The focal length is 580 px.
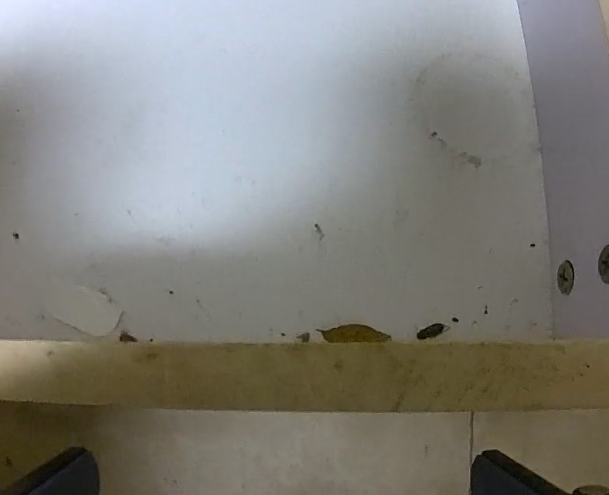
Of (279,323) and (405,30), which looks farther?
(405,30)

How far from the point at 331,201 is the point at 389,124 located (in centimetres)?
4.1

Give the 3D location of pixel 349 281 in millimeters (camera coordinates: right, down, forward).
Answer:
(17, 13, 217)

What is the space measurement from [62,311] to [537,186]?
19.9cm

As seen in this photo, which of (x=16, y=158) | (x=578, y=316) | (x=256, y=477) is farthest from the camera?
(x=256, y=477)

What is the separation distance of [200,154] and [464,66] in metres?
0.119

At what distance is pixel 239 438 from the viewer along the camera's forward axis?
0.294 meters

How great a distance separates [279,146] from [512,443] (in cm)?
21.2

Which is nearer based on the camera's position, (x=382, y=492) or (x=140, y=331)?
(x=140, y=331)

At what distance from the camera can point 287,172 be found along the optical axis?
0.225 meters

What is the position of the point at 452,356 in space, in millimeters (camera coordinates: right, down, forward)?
(32, 23, 121)

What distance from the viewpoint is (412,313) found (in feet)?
0.707

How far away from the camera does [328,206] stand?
222mm

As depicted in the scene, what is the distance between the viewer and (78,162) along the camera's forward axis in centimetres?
22.3

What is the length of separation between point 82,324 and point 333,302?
97 mm

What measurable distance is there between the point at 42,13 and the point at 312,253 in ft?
0.561

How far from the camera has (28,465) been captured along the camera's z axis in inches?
11.16

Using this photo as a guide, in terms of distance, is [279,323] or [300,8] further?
[300,8]

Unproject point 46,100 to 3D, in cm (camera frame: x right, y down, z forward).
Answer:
(-11.0, -6.6, 22.8)

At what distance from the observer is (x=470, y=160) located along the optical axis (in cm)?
22.9

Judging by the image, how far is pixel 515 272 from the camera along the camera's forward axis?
0.724 ft

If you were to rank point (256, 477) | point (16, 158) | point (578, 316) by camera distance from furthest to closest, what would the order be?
point (256, 477)
point (16, 158)
point (578, 316)

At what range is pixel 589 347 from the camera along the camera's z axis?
0.386 feet
